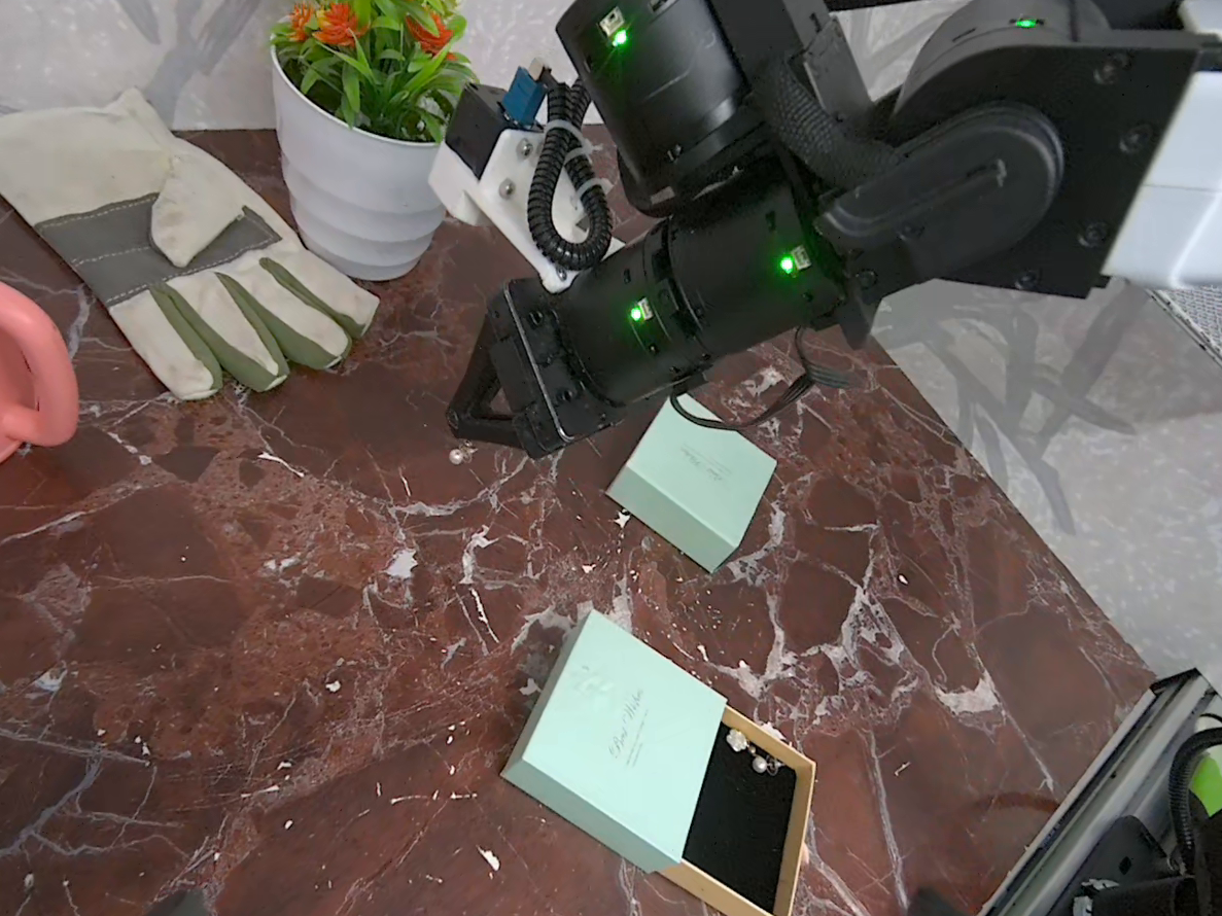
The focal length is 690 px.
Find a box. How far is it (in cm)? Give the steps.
Position in the image: (623, 756)
Edge pixels: (545, 690), (801, 861)
Span in the image = √((801 − 545)² + (861 − 690)²) = 308 px
Physical span ≈ 16.7 cm
Distance = focal length × physical span / span in the image = 690 × 16.7 / 308 = 37.4 cm
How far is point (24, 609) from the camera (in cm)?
32.6
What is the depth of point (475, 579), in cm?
41.7
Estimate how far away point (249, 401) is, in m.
0.42
